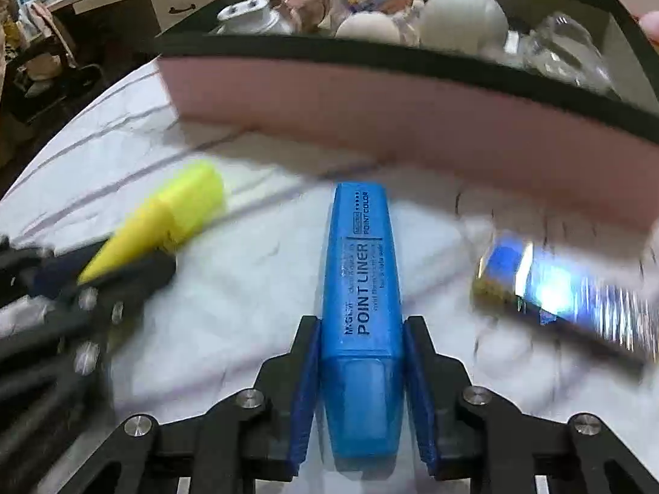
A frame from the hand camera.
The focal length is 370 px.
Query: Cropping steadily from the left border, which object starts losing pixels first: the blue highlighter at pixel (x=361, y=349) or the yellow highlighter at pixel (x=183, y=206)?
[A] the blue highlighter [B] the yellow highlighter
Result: [B]
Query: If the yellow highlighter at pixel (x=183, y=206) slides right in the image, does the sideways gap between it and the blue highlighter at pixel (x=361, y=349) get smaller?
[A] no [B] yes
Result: [B]
